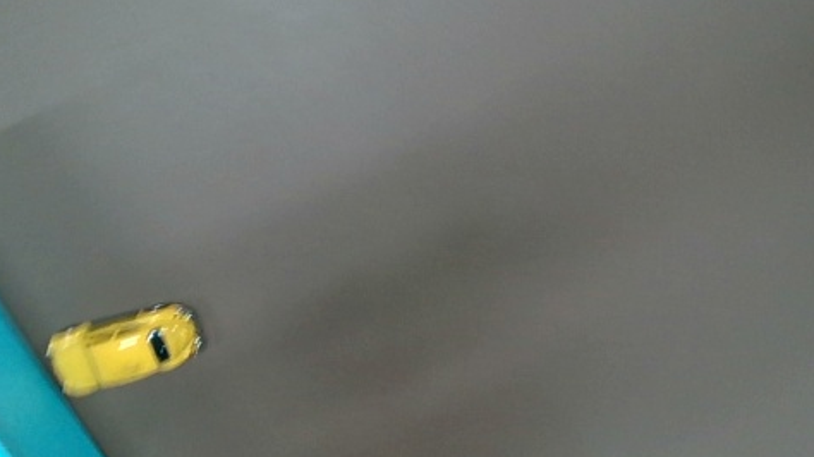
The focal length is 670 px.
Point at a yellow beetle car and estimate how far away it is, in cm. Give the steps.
Pixel: (122, 349)
Edge pixels: (52, 368), (200, 327)
Apparent span = sqrt((200 - 52)^2 + (368 - 327)^2) = 154 px
True span: about 10.9 cm
Distance from the camera = focal length * true span / apparent span = 670 * 10.9 / 154 = 47.4 cm
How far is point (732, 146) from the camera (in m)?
0.497
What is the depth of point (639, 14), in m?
0.464
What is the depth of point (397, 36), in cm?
45.3
